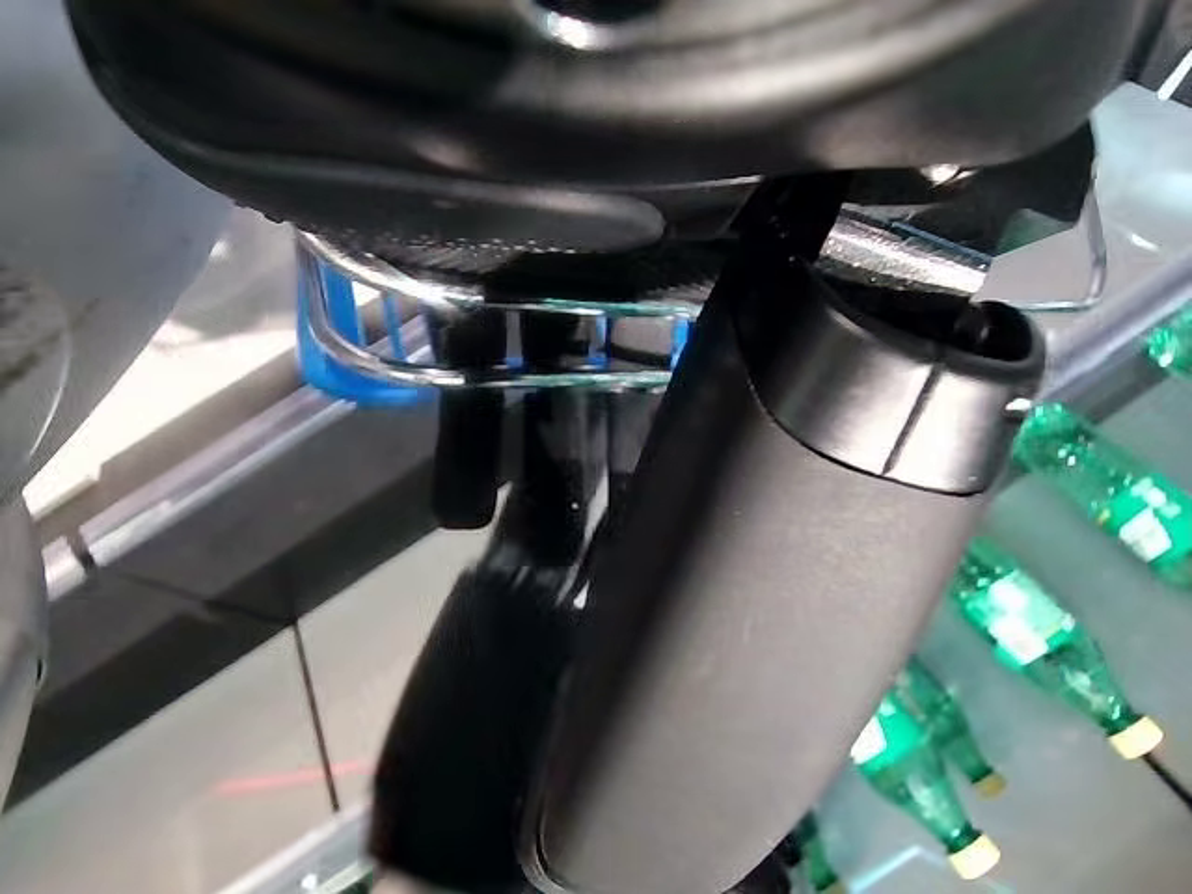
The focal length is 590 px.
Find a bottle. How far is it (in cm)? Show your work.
Position in the image: (1124, 494)
Edge pixels: (1094, 520), (1141, 460)
Size in the image = √((1141 − 1094)² + (520 − 460)²) = 76 px
Real size ≈ 6.0 cm
Depth = focal length × real size ÷ size in the image = 590 × 6.0 ÷ 76 = 46.6 cm
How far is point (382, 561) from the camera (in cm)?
88.5
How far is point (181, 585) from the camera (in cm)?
73.4
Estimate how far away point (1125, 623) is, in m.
0.627
